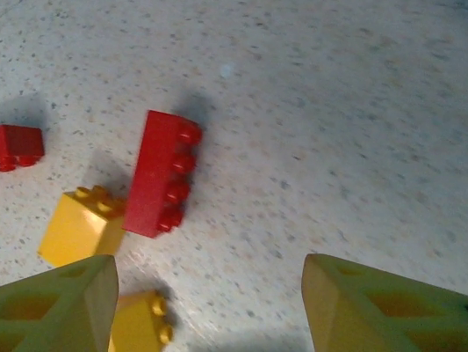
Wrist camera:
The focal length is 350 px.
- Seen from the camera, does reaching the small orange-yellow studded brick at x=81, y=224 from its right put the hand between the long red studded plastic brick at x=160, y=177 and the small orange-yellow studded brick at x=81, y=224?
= yes
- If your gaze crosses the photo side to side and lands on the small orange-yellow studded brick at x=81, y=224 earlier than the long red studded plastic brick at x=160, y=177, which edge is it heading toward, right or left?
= right
